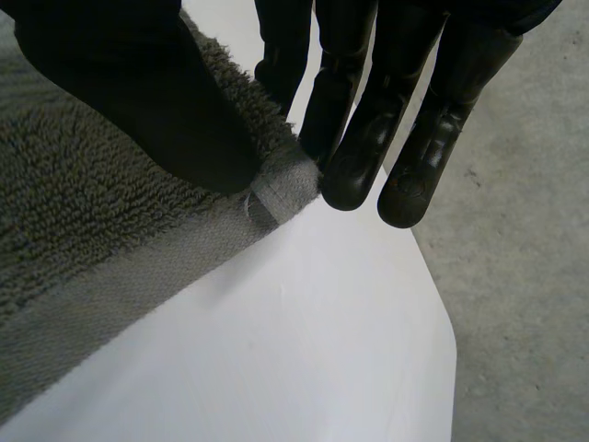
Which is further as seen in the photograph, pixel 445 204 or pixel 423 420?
pixel 445 204

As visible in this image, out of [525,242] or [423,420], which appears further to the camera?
[525,242]

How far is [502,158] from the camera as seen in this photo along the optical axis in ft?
1.562

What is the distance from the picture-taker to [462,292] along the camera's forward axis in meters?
0.553

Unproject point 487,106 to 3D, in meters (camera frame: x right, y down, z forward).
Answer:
(0.253, -0.144, 0.465)

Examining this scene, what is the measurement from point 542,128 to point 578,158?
0.183 feet

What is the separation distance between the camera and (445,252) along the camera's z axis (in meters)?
0.546

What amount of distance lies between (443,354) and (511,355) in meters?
0.154

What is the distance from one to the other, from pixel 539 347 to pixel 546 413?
0.118 meters

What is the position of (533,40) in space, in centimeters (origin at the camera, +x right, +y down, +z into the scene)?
(28.6, -21.1, 42.5)

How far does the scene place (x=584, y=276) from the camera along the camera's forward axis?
1.559 ft

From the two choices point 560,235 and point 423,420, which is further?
point 560,235

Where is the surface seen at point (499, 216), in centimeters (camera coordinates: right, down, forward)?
(28.8, -0.2, 49.9)

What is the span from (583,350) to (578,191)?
230 mm

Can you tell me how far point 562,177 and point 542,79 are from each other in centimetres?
12.4

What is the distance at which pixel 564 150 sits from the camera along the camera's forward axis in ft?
1.455

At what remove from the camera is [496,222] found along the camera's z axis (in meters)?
0.503

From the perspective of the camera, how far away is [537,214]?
0.477m

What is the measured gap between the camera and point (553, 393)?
0.540m

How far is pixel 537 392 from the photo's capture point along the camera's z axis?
550mm

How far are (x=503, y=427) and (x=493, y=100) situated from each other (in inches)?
20.54
